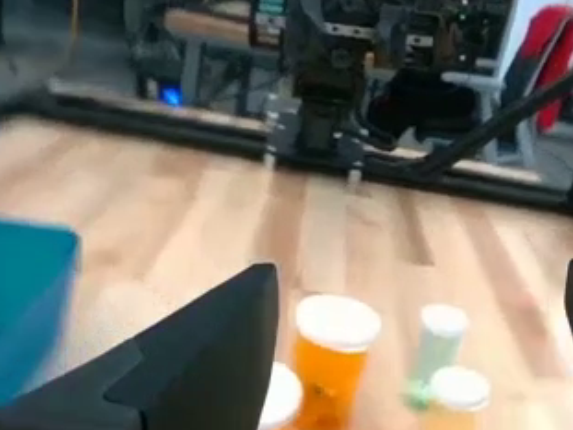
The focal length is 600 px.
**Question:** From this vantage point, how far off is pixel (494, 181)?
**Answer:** Depth: 31.8 inches.

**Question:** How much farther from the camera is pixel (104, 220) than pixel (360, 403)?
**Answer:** Approximately 7.0 inches.

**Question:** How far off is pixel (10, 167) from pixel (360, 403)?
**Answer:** Estimated: 17.6 inches.

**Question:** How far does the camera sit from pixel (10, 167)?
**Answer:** Estimated at 25.0 inches.

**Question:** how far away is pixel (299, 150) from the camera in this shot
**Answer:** The depth is 30.2 inches.

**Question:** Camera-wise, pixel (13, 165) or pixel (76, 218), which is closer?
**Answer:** pixel (76, 218)

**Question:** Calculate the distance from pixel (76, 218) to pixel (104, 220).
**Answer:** Straight line: 0.9 inches.

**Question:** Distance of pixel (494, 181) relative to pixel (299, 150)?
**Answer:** Around 11.0 inches.

